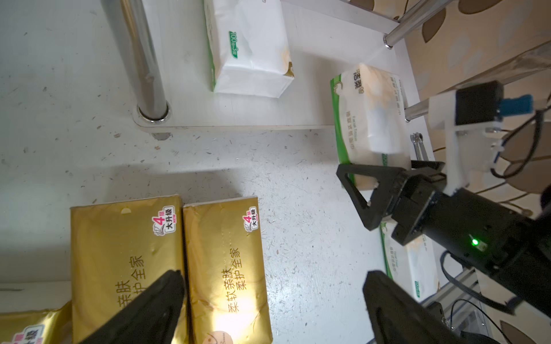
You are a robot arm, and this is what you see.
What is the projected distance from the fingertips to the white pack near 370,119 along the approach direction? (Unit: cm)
14.7 cm.
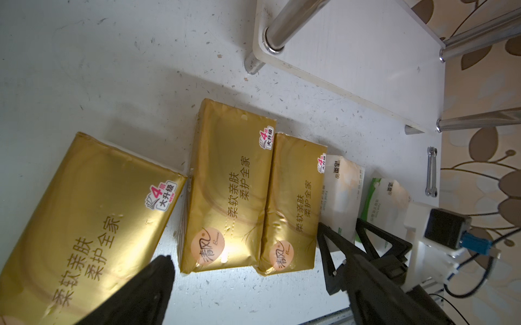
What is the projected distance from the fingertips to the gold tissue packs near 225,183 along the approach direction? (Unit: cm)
8.6 cm.
